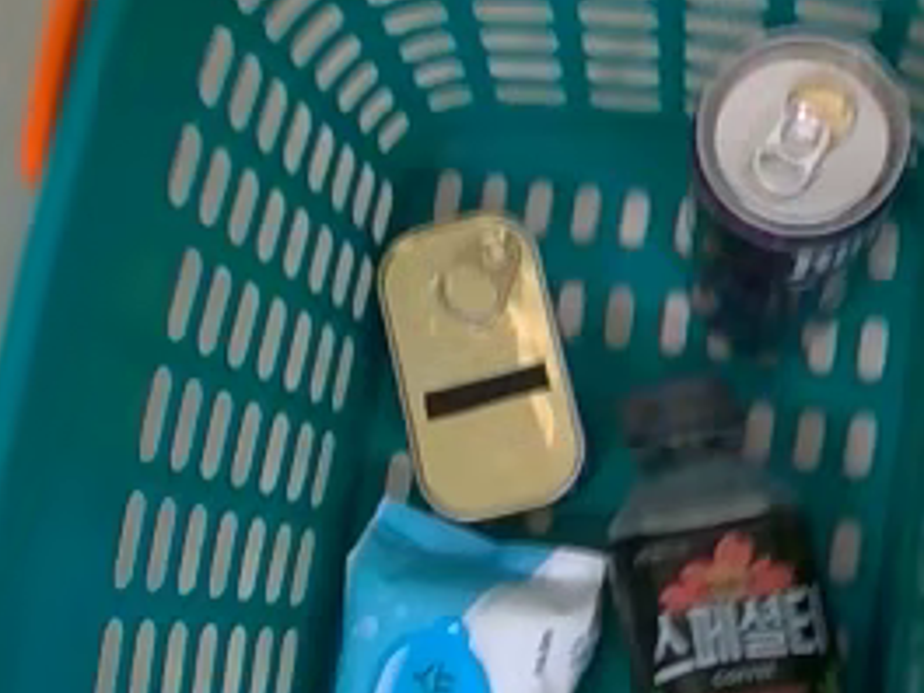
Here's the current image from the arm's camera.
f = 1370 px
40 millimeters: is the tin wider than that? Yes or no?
yes
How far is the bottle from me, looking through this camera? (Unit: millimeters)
410
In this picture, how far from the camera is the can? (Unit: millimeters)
351
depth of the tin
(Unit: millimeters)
457
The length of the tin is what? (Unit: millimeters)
103
